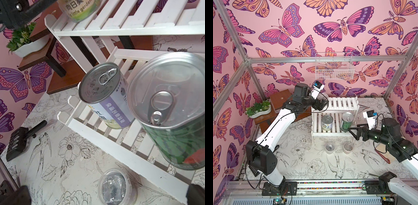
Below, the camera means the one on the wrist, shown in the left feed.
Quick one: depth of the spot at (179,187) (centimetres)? The spot at (179,187) sits about 19.1 centimetres away.
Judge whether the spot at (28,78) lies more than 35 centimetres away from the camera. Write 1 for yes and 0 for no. 1
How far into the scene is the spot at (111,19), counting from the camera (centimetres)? I'd say 19.9 centimetres.
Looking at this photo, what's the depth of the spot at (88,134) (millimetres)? About 308 millimetres.
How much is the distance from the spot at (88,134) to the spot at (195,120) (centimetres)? The distance is about 21.7 centimetres.
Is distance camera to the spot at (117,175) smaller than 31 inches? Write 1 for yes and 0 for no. 1
